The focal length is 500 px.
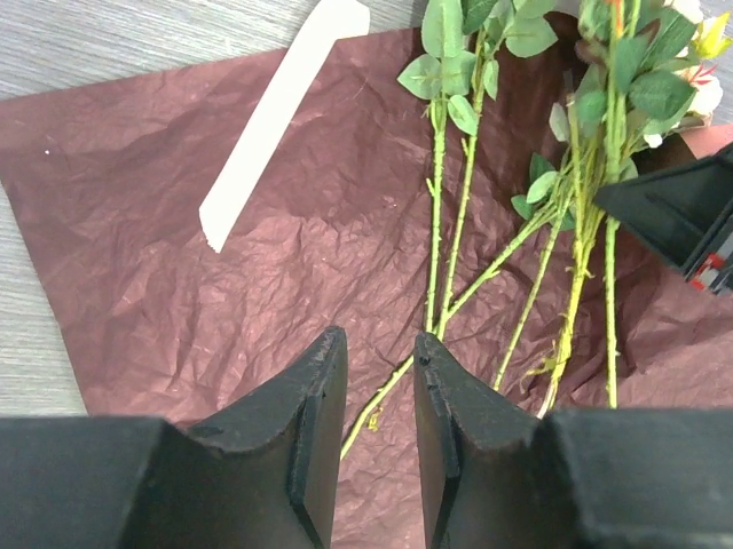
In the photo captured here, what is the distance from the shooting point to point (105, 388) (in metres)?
0.329

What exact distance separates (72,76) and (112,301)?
0.468 feet

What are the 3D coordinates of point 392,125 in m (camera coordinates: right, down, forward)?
(0.020, -0.115, 0.381)

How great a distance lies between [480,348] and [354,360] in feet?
0.384

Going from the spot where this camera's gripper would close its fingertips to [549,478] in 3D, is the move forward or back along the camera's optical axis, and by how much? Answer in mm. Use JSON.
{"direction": "back", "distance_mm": 115}

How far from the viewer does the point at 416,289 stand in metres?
0.405

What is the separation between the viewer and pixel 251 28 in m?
0.343

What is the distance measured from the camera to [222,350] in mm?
355

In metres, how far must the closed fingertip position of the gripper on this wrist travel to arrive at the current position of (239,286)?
0.227

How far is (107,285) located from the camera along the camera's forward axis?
1.075ft

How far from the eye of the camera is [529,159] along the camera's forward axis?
1.404 feet

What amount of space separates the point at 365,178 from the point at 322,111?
5.8 centimetres

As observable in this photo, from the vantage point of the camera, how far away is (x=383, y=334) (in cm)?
40.2

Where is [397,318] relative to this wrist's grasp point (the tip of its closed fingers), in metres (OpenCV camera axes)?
(0.023, 0.017, 0.255)

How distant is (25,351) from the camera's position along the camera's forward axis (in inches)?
12.65

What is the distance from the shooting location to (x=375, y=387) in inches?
15.99

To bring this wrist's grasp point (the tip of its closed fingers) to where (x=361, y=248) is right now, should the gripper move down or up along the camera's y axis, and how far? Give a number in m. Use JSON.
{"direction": "up", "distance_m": 0.039}

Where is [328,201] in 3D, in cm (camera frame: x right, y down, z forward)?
(-2.8, -5.4, 36.9)

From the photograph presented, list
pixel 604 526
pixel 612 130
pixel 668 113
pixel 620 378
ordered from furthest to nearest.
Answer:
pixel 620 378 → pixel 612 130 → pixel 668 113 → pixel 604 526

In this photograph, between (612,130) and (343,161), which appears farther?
(343,161)

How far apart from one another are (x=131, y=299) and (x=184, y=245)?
4.9cm

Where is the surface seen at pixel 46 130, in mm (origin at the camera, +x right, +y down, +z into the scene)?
(-196, -88, 309)

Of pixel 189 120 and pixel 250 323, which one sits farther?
pixel 250 323

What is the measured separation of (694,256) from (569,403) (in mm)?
229

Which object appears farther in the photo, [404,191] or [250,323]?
[404,191]

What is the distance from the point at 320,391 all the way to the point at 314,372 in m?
0.012

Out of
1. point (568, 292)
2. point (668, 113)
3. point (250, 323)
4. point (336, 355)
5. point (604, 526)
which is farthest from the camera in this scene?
point (568, 292)
